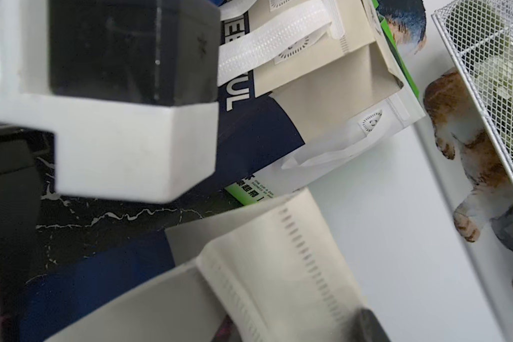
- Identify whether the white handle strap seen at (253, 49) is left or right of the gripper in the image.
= left
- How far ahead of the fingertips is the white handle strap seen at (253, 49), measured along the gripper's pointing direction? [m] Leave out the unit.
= 0.169
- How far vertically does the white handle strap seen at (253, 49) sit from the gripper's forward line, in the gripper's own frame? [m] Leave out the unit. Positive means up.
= 0.034
